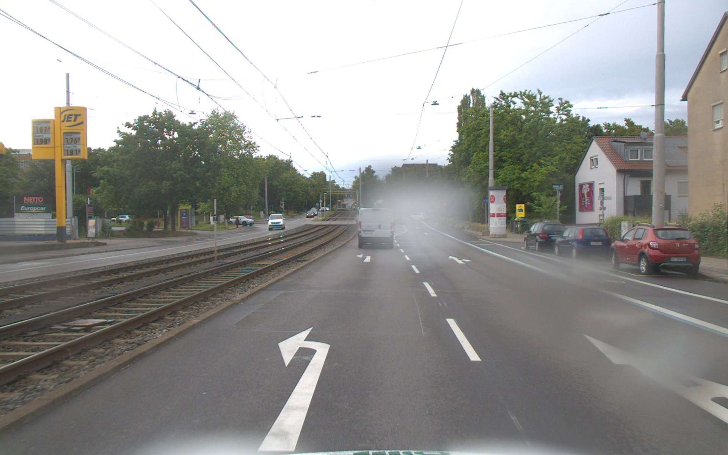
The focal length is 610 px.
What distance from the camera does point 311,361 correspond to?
692 centimetres

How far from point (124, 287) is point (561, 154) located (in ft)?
179

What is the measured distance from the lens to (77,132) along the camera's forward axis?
37.1m

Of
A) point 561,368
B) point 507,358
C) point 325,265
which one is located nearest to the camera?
point 561,368

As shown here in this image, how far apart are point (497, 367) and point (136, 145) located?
201 feet

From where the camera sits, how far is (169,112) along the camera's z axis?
64.8 metres

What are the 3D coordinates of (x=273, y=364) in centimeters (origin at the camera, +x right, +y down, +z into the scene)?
(-108, 150, 684)

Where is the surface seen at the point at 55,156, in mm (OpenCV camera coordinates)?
(-18836, -3884, 36703)

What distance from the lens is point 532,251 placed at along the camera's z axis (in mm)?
33008

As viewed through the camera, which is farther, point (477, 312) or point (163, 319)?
point (477, 312)

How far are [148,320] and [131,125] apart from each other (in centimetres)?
5753

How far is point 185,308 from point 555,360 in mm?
6842

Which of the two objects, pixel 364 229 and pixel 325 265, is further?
pixel 364 229

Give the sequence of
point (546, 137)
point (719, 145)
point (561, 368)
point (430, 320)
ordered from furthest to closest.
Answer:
point (546, 137), point (719, 145), point (430, 320), point (561, 368)

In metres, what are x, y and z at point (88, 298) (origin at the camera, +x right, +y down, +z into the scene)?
(-5.79, 1.47, 12.59)

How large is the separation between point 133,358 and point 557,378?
14.9 ft

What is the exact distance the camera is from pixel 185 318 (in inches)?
387

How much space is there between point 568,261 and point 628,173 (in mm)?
30677

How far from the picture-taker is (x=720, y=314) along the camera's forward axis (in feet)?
36.1

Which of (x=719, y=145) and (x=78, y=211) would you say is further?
(x=78, y=211)

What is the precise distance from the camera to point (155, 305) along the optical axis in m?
12.0

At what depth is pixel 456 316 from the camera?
10.2 m

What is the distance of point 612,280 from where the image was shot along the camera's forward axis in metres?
17.5
